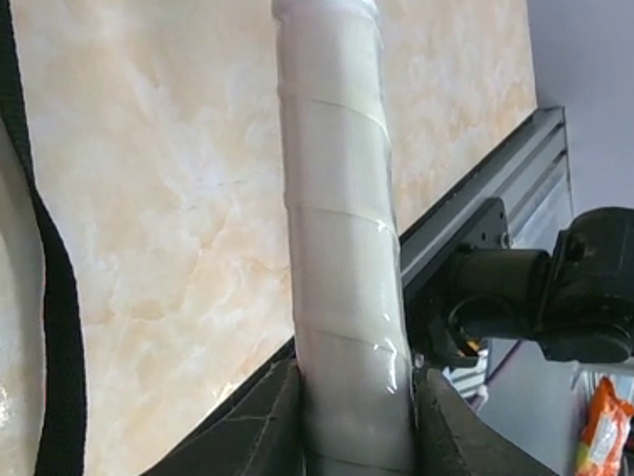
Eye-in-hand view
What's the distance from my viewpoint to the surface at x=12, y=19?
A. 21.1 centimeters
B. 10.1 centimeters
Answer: A
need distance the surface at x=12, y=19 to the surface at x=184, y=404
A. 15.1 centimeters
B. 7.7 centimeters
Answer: A
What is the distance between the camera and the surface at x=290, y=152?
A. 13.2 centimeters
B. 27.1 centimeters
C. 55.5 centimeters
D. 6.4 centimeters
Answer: A
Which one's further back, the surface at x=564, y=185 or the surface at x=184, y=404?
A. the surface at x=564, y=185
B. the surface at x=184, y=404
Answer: A
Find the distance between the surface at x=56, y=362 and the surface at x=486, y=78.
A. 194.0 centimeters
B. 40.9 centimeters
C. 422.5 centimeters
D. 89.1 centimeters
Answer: B
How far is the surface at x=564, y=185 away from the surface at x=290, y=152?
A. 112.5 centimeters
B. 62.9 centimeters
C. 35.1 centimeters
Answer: B
